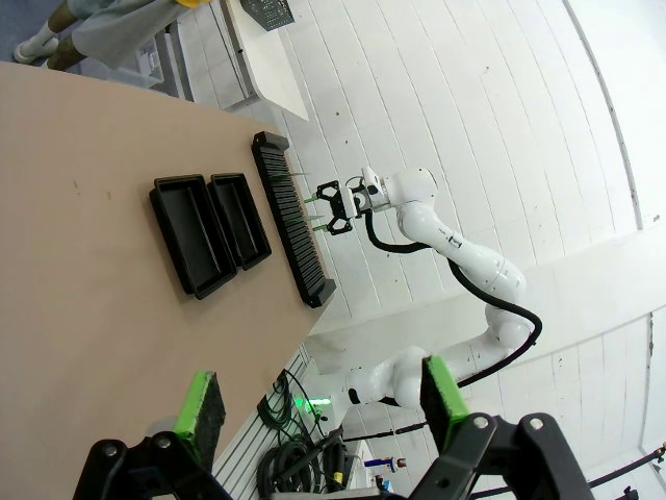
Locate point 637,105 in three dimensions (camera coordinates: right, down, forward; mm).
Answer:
(1876, -916, 1628)

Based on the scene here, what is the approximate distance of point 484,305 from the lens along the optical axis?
1996 millimetres

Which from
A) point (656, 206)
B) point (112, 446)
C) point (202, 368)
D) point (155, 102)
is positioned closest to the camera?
point (112, 446)

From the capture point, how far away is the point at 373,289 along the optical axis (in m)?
2.18

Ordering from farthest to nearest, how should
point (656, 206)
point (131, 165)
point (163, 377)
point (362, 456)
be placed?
point (656, 206)
point (362, 456)
point (131, 165)
point (163, 377)

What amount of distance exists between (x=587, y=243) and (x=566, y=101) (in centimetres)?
84.0

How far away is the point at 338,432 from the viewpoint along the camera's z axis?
4.073ft

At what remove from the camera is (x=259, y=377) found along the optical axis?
675 mm

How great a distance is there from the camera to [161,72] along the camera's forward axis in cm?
196.4

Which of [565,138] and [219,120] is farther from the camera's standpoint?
[565,138]

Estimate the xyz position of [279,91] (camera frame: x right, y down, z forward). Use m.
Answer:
(-0.201, -0.623, 1.336)

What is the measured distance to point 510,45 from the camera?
1799 millimetres

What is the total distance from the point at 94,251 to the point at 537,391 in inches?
97.03

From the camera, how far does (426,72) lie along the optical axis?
76.49 inches

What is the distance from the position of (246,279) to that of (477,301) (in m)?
1.62

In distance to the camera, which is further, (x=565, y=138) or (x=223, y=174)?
(x=565, y=138)

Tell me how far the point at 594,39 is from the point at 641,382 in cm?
228.7

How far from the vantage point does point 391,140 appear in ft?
6.71

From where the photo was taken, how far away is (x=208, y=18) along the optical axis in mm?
2117

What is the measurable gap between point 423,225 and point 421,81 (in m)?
1.43

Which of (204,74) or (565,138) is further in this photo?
(204,74)

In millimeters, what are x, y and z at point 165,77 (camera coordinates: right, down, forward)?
(-1043, -1112, 2028)

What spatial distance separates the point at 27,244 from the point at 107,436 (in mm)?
224
